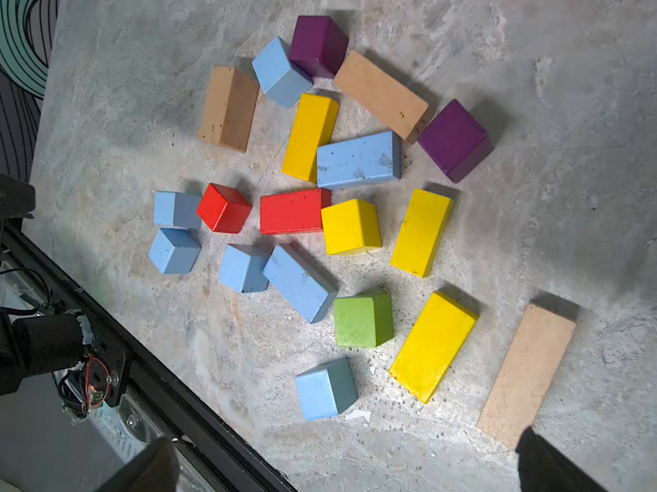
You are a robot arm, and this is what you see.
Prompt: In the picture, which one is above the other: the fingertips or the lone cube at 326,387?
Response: the lone cube at 326,387

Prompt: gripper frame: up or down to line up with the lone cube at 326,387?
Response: down

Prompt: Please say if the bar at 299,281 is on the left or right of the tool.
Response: left

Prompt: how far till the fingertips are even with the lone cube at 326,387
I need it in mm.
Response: about 113 millimetres

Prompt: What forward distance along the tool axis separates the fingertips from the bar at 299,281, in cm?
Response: about 16.7 centimetres

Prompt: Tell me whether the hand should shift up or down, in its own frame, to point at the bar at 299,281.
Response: down

